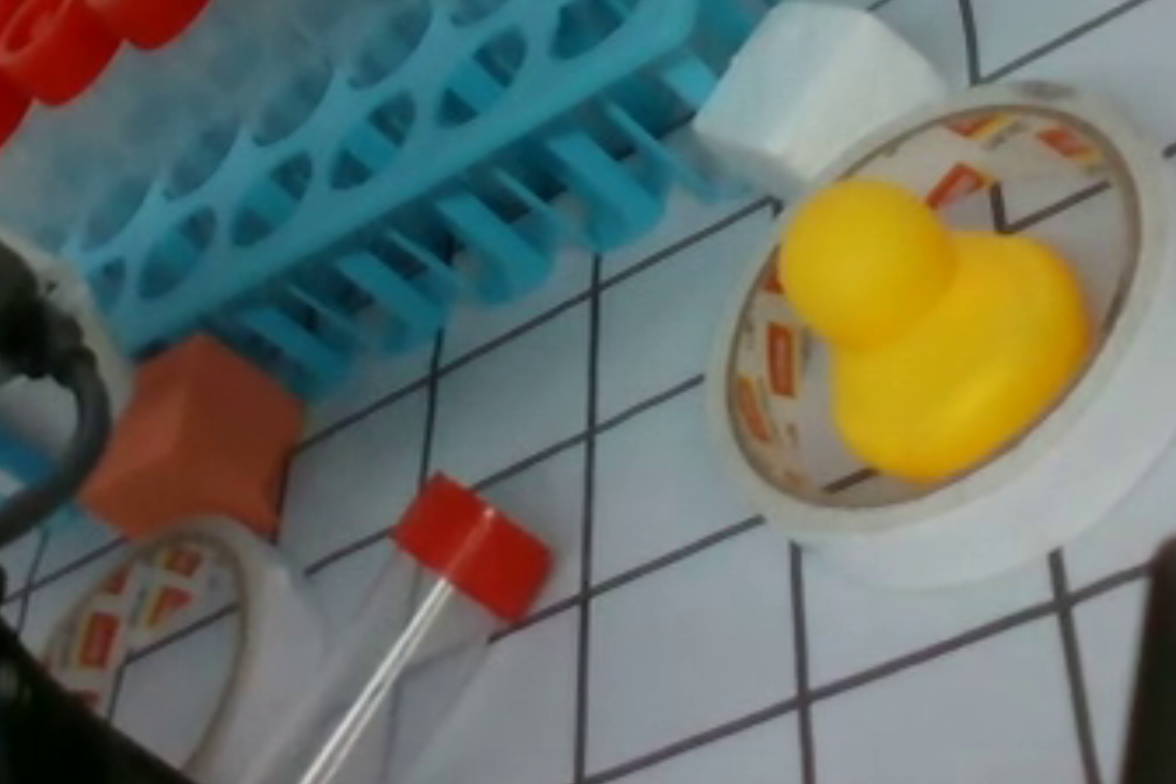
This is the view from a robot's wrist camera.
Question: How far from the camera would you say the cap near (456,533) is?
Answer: The cap near (456,533) sits about 36.5 cm away.

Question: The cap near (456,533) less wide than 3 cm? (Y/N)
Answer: Y

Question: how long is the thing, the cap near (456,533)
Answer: close to 2.6 cm

